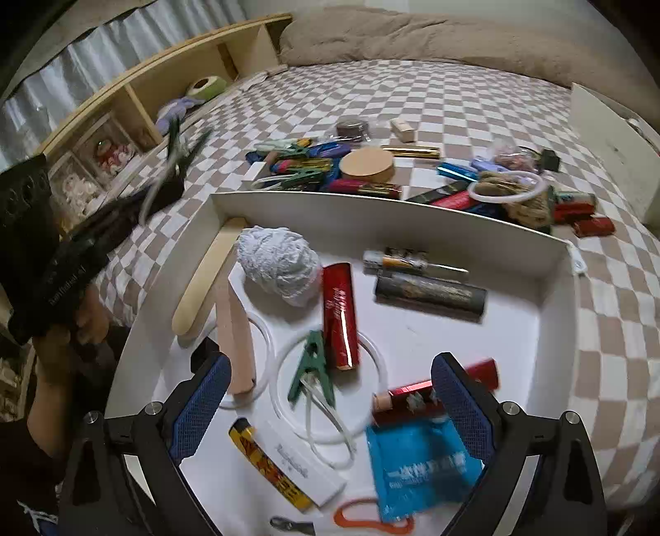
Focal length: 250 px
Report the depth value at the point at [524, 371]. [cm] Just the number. 12.9
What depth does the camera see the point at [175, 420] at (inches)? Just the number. 2.4
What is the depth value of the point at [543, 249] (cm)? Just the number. 12.4
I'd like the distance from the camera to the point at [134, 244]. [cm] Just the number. 31.7
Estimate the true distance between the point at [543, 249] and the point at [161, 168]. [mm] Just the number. 708
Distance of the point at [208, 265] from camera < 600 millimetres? yes
